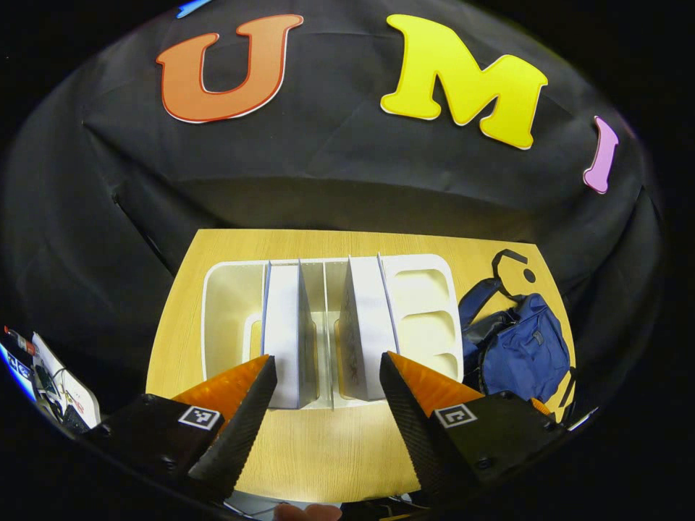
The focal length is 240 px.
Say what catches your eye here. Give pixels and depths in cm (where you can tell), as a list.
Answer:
- dark blue fabric schoolbag [520,347]
- light wooden table [329,449]
- cream plastic desktop bookshelf [332,325]: 40.2 cm

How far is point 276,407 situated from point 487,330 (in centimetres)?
40.4

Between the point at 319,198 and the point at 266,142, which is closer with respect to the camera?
the point at 266,142

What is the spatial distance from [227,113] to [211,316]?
39.5cm

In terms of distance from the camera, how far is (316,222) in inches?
21.84

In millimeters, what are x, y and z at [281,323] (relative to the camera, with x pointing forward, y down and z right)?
(182, 60, -55)

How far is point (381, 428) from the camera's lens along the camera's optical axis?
293mm

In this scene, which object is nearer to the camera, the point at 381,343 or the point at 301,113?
the point at 381,343

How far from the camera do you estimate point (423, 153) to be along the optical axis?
1.258 ft

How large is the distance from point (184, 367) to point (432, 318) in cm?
44.6

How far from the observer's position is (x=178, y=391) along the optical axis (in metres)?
0.276

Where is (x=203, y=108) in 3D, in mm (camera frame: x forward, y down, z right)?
(273, -328, -258)

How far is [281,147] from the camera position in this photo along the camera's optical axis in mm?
373

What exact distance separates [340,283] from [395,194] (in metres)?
0.270

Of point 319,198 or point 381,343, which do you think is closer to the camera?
point 381,343

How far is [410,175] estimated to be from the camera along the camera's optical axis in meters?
0.429

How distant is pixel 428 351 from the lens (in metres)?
0.259

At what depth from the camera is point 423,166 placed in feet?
1.339
